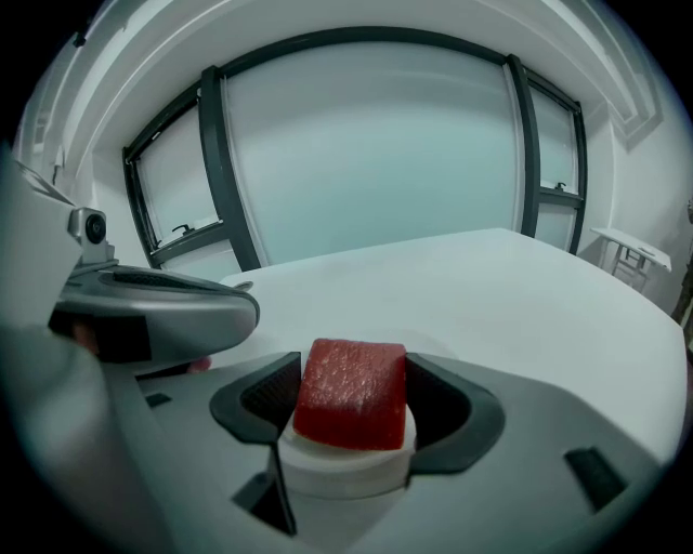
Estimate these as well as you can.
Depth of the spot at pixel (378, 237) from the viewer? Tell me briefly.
Roughly 0.832 meters.

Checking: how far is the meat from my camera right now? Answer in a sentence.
That's 0.080 meters.

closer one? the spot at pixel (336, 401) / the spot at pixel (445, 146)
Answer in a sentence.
The spot at pixel (336, 401) is nearer.

